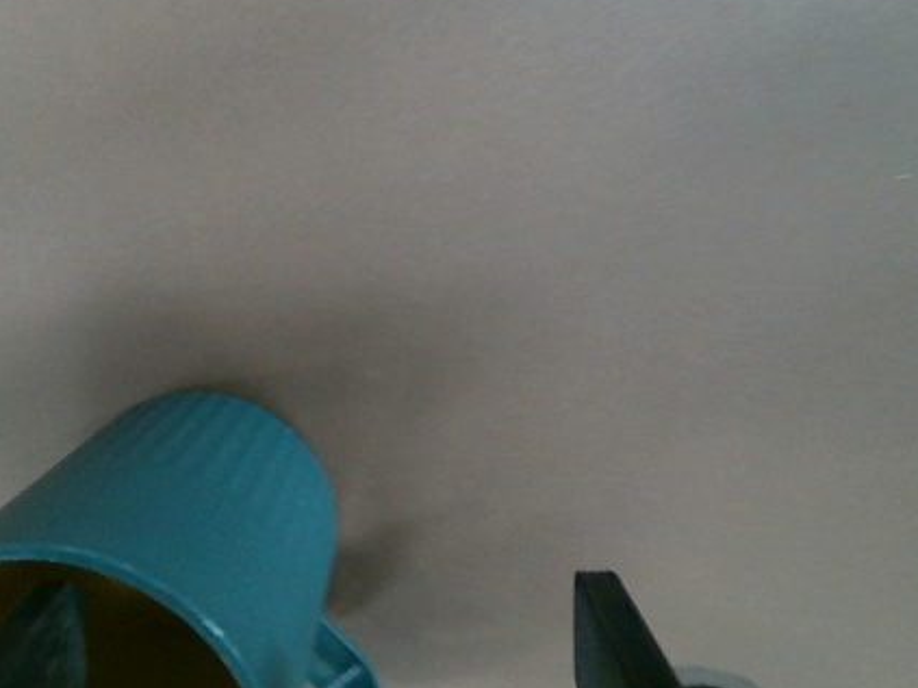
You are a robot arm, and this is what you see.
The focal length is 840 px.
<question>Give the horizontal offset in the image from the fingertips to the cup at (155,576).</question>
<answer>It's 1.1 inches to the left.</answer>
